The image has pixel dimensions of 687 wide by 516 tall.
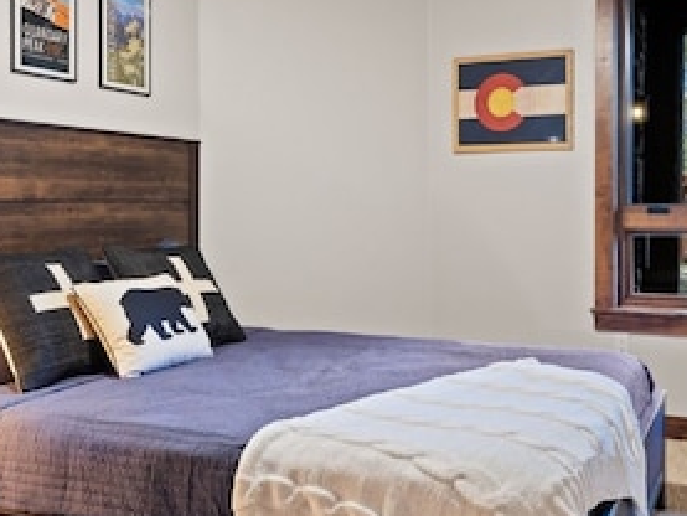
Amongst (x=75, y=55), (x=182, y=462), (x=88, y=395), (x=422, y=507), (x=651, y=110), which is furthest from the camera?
(x=651, y=110)

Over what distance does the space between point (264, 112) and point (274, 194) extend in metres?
0.45

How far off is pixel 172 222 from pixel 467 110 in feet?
5.82

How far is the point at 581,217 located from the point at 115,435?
113 inches

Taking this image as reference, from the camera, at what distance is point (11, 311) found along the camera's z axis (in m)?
2.69

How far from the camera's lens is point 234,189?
4.27 metres

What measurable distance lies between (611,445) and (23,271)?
2.01m

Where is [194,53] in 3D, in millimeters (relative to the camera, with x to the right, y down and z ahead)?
(-766, -1080, 4198)

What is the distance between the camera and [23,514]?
2292 millimetres

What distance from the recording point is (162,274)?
3.21 meters

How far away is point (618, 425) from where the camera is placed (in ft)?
6.94

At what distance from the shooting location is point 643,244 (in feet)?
13.7

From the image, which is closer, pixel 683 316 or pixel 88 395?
pixel 88 395

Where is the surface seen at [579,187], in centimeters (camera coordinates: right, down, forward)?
(130, -39, 419)

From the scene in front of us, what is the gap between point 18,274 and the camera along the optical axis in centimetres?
281

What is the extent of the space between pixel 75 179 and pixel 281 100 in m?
1.32

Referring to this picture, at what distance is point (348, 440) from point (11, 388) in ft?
4.27

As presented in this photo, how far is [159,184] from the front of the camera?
12.7 feet

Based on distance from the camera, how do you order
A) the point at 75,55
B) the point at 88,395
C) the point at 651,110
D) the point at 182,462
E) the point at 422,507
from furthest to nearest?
the point at 651,110, the point at 75,55, the point at 88,395, the point at 182,462, the point at 422,507

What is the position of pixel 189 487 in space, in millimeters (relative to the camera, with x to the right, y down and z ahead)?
(-367, 559, 2005)

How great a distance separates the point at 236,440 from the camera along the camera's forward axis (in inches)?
78.6

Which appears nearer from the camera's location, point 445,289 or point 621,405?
point 621,405
